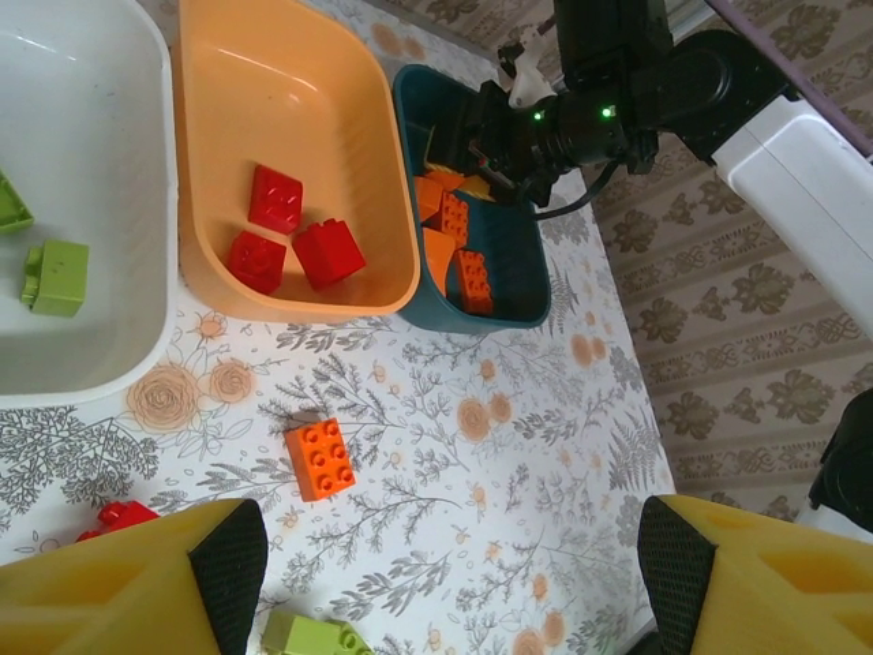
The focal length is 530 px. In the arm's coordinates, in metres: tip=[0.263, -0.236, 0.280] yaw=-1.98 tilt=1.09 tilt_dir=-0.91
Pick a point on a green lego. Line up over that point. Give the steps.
Green lego: pixel (313, 635)
Going straight down, the gripper lands at: (103, 557)
Gap right in the image ≈ 0.109 m
Gap up in the image ≈ -0.040 m
Image right, in the arm's axes = (cos(yaw), sin(yaw)) = (cos(-1.98), sin(-1.98)) = (-0.398, -0.917)
Image up, in the arm's axes = (-sin(yaw), cos(yaw)) = (0.917, -0.398)
Move = gap right * image right + gap up * image up = 0.109 * (-0.398, -0.917) + (-0.040) * (0.917, -0.398) = (-0.080, -0.084) m
Goal = tip + move = (0.263, -0.236) + (-0.080, -0.084) = (0.183, -0.320) m
Distance to move = sqrt((-0.080)^2 + (-0.084)^2) = 0.116 m
Lined up before moving (within 0.02 m)? 0.116 >= 0.02, so no
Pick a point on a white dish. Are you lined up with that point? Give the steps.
White dish: pixel (83, 138)
Going straight down, the gripper lands at: (103, 557)
Gap right in the image ≈ -0.067 m
Gap up in the image ≈ 0.233 m
Image right, in the arm's axes = (cos(yaw), sin(yaw)) = (cos(-1.98), sin(-1.98)) = (-0.398, -0.917)
Image up, in the arm's axes = (-sin(yaw), cos(yaw)) = (0.917, -0.398)
Move = gap right * image right + gap up * image up = -0.067 * (-0.398, -0.917) + 0.233 * (0.917, -0.398) = (0.240, -0.031) m
Goal = tip + move = (0.263, -0.236) + (0.240, -0.031) = (0.503, -0.267) m
Distance to move = sqrt(0.240^2 + (-0.031)^2) = 0.242 m
Lined up (within 0.02 m)? 0.242 >= 0.02, so no
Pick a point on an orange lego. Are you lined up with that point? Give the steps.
Orange lego: pixel (321, 457)
Going straight down, the gripper lands at: (103, 557)
Gap right in the image ≈ 0.109 m
Gap up in the image ≈ 0.061 m
Image right, in the arm's axes = (cos(yaw), sin(yaw)) = (cos(-1.98), sin(-1.98)) = (-0.398, -0.917)
Image up, in the arm's axes = (-sin(yaw), cos(yaw)) = (0.917, -0.398)
Move = gap right * image right + gap up * image up = 0.109 * (-0.398, -0.917) + 0.061 * (0.917, -0.398) = (0.013, -0.124) m
Goal = tip + move = (0.263, -0.236) + (0.013, -0.124) = (0.276, -0.360) m
Distance to move = sqrt(0.013^2 + (-0.124)^2) = 0.125 m
Lined up (within 0.02 m)? 0.125 >= 0.02, so no
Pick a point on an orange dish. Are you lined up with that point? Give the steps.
Orange dish: pixel (274, 96)
Going straight down, the gripper lands at: (103, 557)
Gap right in the image ≈ 0.041 m
Gap up in the image ≈ 0.346 m
Image right, in the arm's axes = (cos(yaw), sin(yaw)) = (cos(-1.98), sin(-1.98)) = (-0.398, -0.917)
Image up, in the arm's axes = (-sin(yaw), cos(yaw)) = (0.917, -0.398)
Move = gap right * image right + gap up * image up = 0.041 * (-0.398, -0.917) + 0.346 * (0.917, -0.398) = (0.301, -0.175) m
Goal = tip + move = (0.263, -0.236) + (0.301, -0.175) = (0.564, -0.411) m
Distance to move = sqrt(0.301^2 + (-0.175)^2) = 0.348 m
Lined up (within 0.02 m)? 0.348 >= 0.02, so no
